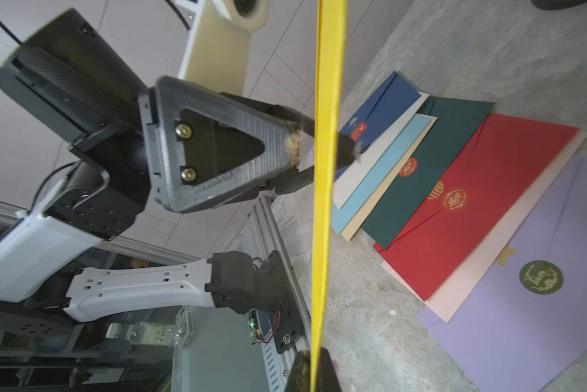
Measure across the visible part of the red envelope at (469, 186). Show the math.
Physical size ≈ 8.8 cm
Endpoints: (448, 168), (502, 215)
Size in pixels = √((502 - 448)² + (215 - 168)²) = 72 px
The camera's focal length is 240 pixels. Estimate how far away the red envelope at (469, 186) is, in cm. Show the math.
Depth = focal length × physical size / size in pixels = 240 × 8.8 / 72 = 29.3 cm
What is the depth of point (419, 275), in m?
0.31
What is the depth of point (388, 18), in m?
0.57
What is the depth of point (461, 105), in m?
0.35
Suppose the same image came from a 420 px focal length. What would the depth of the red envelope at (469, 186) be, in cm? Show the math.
Depth = focal length × physical size / size in pixels = 420 × 8.8 / 72 = 51.3 cm
